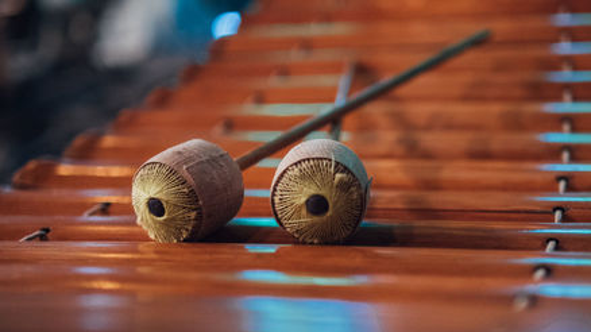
(1) Let's figure out how wide the round mallet tip near <186, 192> is.
A) 0.057 meters
B) 0.096 meters
C) 0.021 meters
D) 0.034 meters
Solution: D) 0.034 meters
(2) What's the depth to the round mallet tip near <186, 192>?
A) 0.136 meters
B) 0.071 meters
C) 0.258 meters
Solution: C) 0.258 meters
